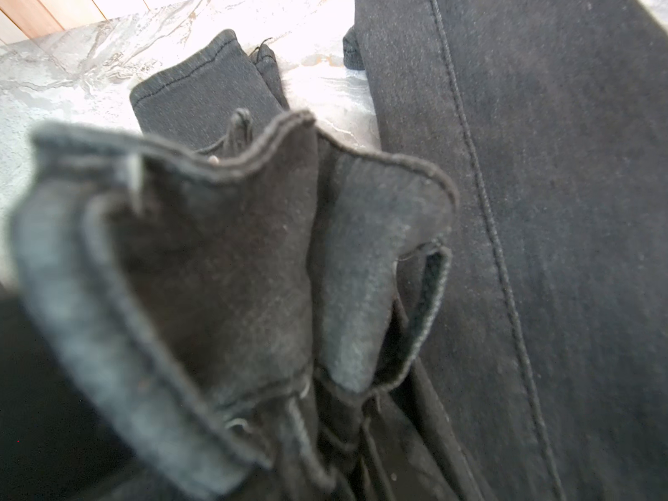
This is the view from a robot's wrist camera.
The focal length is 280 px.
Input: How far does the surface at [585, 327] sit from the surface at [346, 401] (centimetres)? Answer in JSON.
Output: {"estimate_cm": 9}
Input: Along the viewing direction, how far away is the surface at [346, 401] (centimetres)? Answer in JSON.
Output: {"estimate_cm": 7}
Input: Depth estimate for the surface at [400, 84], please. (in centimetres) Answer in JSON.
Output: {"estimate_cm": 15}
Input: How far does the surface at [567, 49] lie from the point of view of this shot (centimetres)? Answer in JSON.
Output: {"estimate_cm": 13}
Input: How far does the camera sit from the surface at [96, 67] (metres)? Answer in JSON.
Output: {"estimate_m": 0.28}
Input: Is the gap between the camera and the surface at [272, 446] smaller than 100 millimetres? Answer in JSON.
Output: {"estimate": true}
